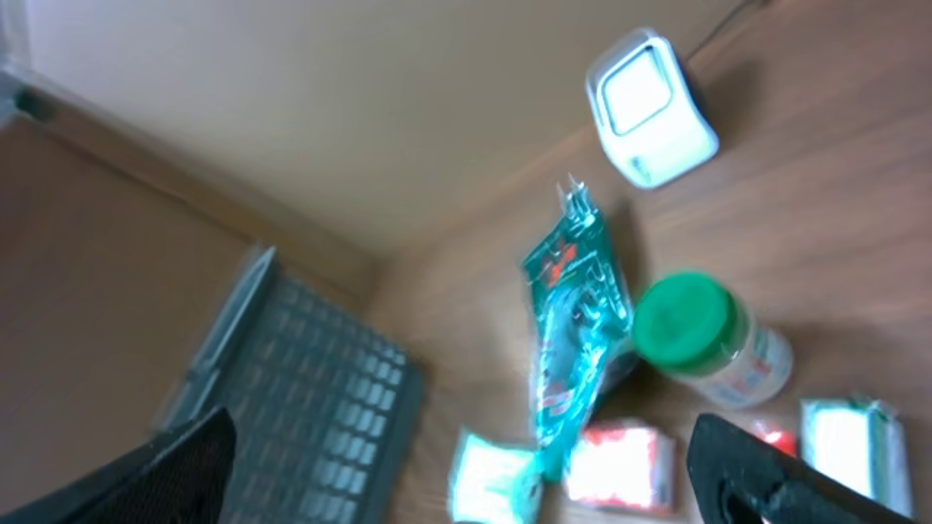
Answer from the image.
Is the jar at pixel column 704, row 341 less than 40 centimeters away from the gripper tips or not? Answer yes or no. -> yes
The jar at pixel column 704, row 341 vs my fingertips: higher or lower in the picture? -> higher
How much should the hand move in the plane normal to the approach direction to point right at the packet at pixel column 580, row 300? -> right 11 centimeters; down 16 centimeters
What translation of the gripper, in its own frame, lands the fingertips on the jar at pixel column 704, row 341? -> right 14 centimeters; down 9 centimeters; forward 16 centimeters
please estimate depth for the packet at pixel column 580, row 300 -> 46 centimeters
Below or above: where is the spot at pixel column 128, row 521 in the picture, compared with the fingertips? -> below
